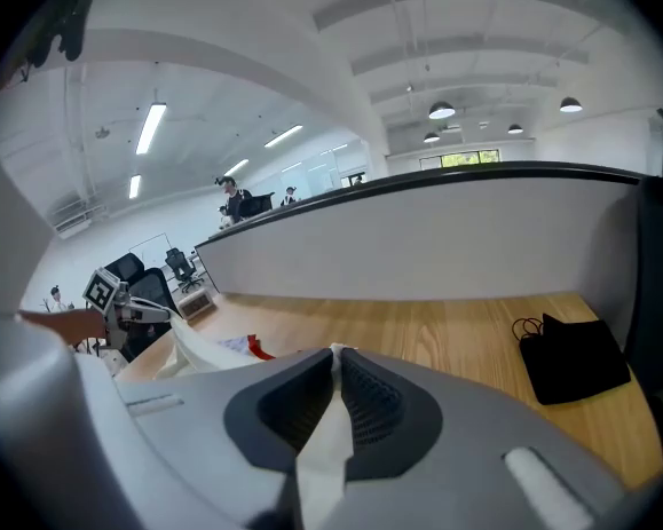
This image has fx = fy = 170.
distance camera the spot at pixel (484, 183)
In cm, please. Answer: 20.6 cm.
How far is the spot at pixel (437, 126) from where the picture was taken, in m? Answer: 4.025 m.
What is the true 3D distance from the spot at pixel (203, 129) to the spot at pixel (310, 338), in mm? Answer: 5286 mm.
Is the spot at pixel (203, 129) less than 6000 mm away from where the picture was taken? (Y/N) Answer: Y.
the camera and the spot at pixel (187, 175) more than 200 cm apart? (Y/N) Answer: Y.
